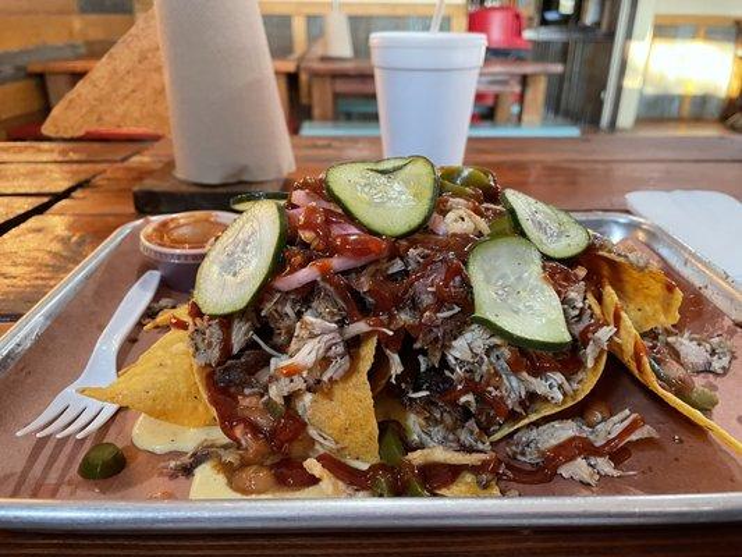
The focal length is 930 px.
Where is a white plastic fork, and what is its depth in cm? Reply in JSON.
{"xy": [95, 372], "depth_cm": 44.7}
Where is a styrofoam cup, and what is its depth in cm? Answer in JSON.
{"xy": [426, 91], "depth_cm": 63.1}
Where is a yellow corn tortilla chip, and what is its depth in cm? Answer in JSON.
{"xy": [535, 410], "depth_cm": 40.9}
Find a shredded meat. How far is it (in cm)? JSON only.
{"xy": [577, 428], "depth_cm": 40.5}
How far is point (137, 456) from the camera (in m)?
0.396
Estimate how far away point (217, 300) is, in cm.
41.0
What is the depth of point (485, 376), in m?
0.402
